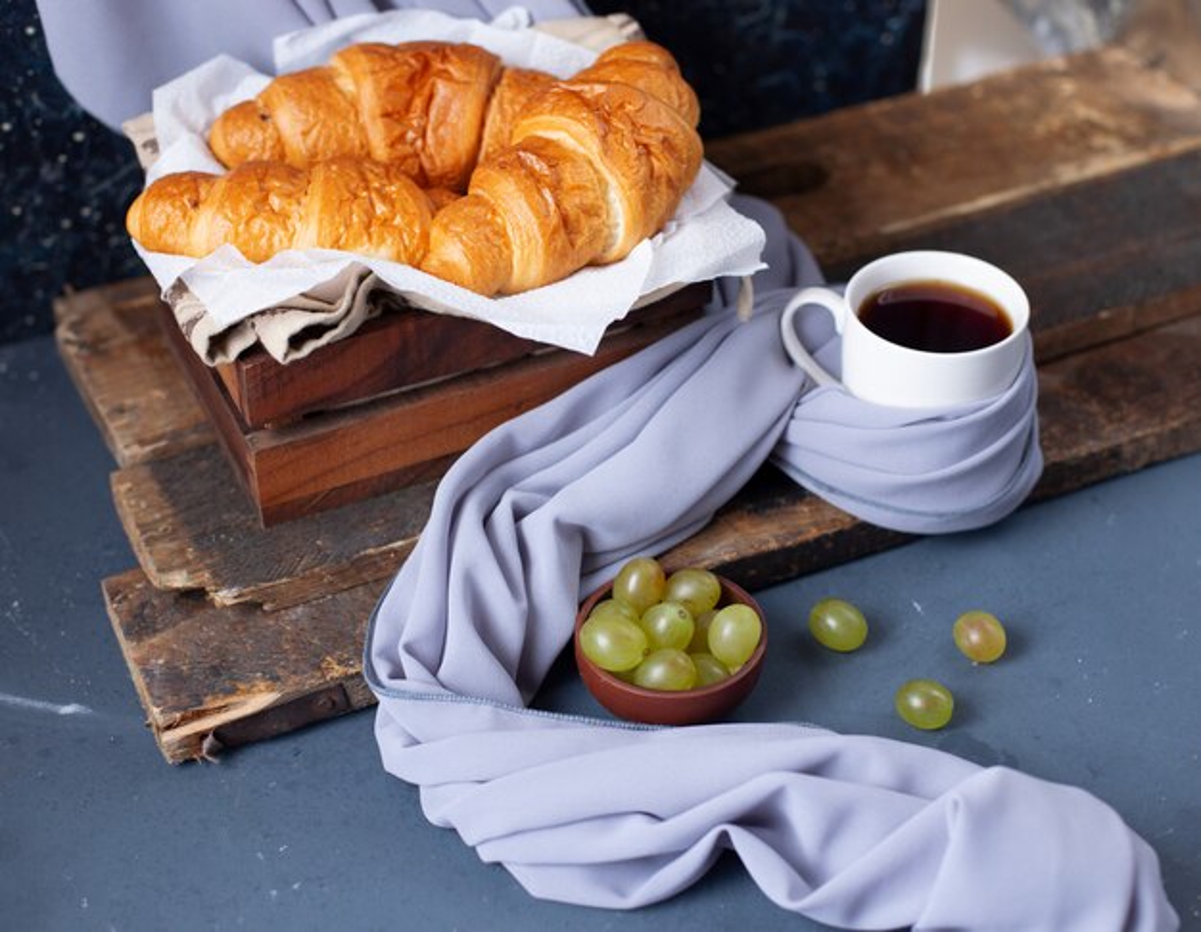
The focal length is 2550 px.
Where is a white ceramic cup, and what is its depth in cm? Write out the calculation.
Position in the image: (906, 363)
Endpoints: (783, 336), (1025, 332)
Size in pixels = √((1025 − 783)² + (336 − 332)²) = 242 px
True size ≈ 10.7 cm
Distance = focal length × true size ÷ size in pixels = 2550 × 10.7 ÷ 242 = 112.7 cm
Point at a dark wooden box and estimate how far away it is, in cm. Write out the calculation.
Position in the image: (392, 399)
Endpoints: (223, 442), (706, 300)
Size in pixels = √((706 − 223)² + (442 − 300)²) = 503 px
True size ≈ 22.4 cm
Distance = focal length × true size ÷ size in pixels = 2550 × 22.4 ÷ 503 = 113.6 cm
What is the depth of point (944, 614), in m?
1.14
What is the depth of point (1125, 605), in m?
1.15
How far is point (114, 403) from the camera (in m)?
1.23
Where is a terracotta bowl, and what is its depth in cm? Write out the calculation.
Position in the image: (672, 700)
Endpoints: (584, 683), (762, 668)
Size in pixels = √((762 − 584)² + (683 − 668)²) = 179 px
True size ≈ 7.4 cm
Distance = focal length × true size ÷ size in pixels = 2550 × 7.4 ÷ 179 = 105.4 cm
